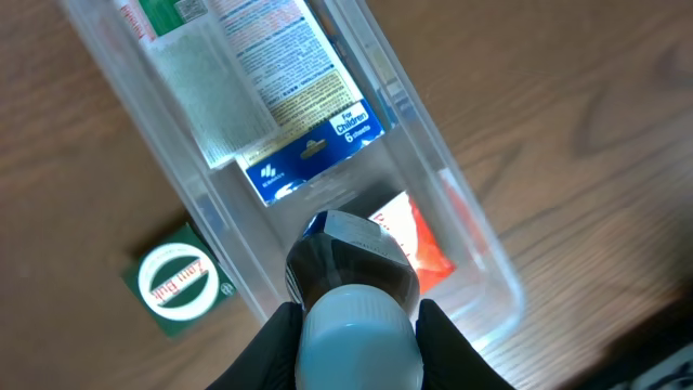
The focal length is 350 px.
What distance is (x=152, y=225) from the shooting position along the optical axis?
27.8cm

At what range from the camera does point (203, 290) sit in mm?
256

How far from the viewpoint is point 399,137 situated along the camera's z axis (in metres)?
0.288

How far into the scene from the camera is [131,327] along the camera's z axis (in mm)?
280

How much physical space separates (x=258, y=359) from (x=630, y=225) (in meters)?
0.357

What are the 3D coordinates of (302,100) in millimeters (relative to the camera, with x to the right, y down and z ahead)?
(-32, -68, 250)

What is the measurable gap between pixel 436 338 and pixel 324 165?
19.6 centimetres

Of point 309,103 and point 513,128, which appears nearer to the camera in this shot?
point 309,103

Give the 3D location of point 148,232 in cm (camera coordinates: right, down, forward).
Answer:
(-15.8, 2.9, 27.8)

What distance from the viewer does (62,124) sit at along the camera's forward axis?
10.62 inches

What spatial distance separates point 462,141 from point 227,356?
0.861ft

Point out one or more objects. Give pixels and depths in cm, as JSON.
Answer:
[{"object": "small dark bottle", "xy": [352, 260], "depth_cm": 10.4}, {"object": "long white box", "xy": [208, 92], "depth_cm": 21.7}, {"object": "small green box", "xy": [178, 284], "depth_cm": 25.5}, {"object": "red packet", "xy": [417, 244], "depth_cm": 25.3}]

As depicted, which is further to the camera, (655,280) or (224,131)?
(655,280)

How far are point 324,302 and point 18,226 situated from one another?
1.028 ft

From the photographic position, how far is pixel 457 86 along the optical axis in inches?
11.39

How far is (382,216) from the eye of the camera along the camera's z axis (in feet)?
0.816

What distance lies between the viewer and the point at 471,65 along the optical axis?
28.9 centimetres

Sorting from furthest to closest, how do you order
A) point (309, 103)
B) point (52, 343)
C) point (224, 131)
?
point (52, 343), point (309, 103), point (224, 131)
